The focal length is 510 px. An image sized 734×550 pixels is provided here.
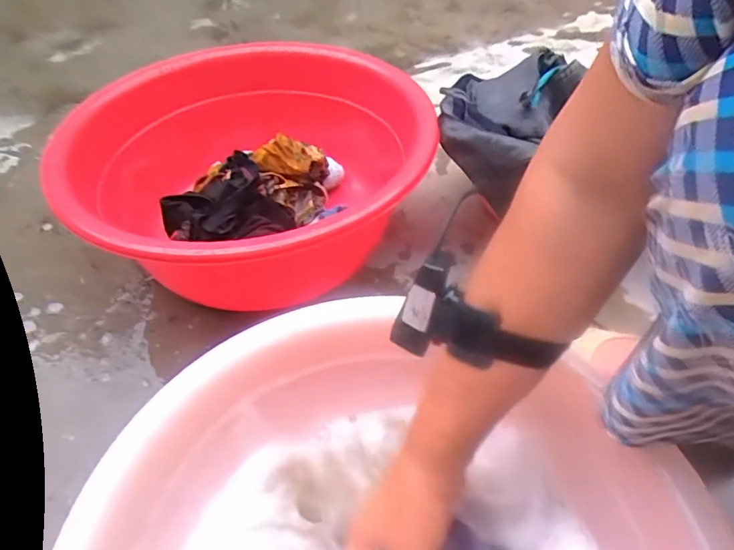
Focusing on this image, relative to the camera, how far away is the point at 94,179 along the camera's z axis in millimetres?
621

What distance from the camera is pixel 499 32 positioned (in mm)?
1157

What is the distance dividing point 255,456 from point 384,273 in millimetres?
317

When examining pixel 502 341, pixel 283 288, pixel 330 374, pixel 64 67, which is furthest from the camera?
pixel 64 67

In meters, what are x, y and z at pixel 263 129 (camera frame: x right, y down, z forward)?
(-0.170, -0.238, 0.838)

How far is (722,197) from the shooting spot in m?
0.168

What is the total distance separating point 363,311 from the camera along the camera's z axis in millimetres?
437

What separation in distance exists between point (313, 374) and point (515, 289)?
0.674 ft

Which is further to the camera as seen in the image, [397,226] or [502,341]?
[397,226]

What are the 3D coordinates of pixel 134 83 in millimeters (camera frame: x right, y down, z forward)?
(-319, -264, 705)

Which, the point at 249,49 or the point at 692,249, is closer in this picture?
the point at 692,249

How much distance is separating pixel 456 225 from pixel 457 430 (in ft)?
1.412

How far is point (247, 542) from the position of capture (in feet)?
1.293

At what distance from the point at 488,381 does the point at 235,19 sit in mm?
1258

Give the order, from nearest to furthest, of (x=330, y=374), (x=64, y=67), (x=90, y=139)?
(x=330, y=374) → (x=90, y=139) → (x=64, y=67)

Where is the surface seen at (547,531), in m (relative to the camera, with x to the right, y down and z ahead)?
(0.141, 0.201, 0.401)

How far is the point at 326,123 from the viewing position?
0.819 meters

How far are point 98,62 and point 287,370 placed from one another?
1.052m

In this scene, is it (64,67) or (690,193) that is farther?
(64,67)

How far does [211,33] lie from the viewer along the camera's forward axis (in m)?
1.194

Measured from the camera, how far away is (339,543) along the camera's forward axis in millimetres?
416

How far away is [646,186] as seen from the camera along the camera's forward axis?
27.5 centimetres

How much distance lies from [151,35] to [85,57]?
0.175 metres
